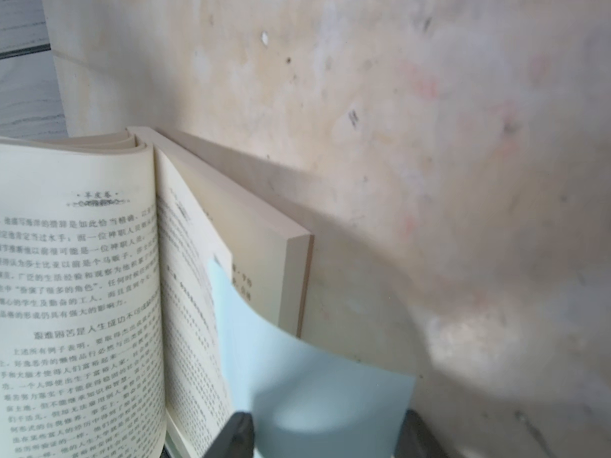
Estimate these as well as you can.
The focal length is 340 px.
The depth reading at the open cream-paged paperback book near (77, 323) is seventeen centimetres.
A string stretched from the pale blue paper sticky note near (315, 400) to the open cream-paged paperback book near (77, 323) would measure fourteen centimetres.
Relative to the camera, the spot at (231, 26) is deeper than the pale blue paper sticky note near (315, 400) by three centimetres.
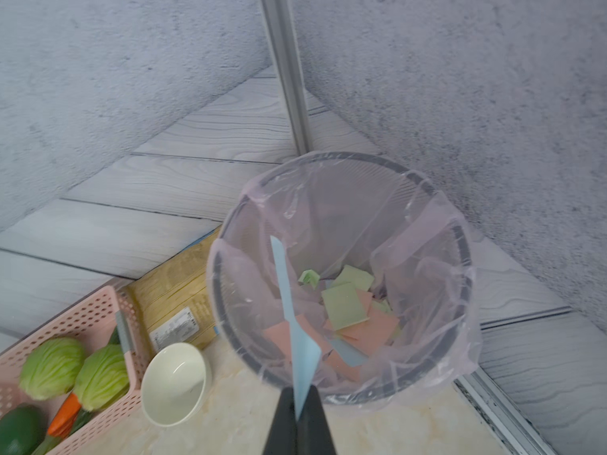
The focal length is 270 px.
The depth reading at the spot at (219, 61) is forty-five centimetres.
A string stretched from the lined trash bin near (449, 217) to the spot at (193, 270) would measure forty-seven centimetres.
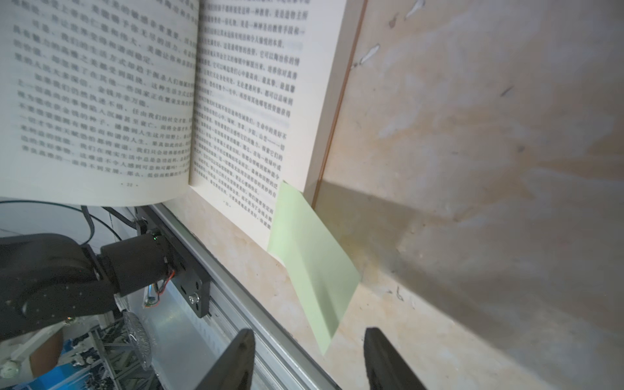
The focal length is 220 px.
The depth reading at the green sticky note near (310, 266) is eleven centimetres.
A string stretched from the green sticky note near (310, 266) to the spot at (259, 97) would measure nine centimetres.
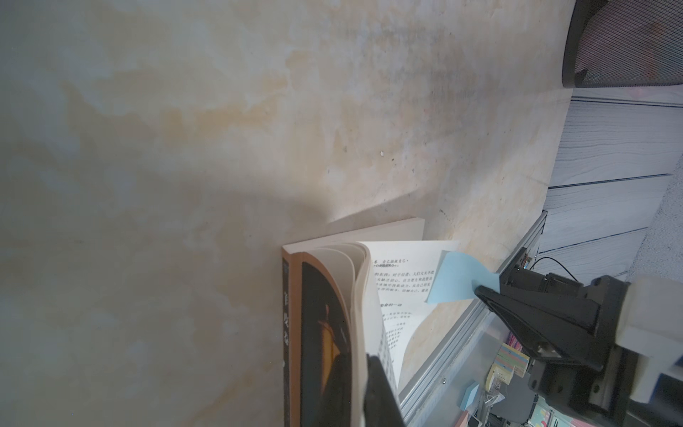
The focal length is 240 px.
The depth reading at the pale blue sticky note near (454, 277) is twenty-one centimetres.
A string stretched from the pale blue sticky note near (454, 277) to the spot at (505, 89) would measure twenty-four centimetres.
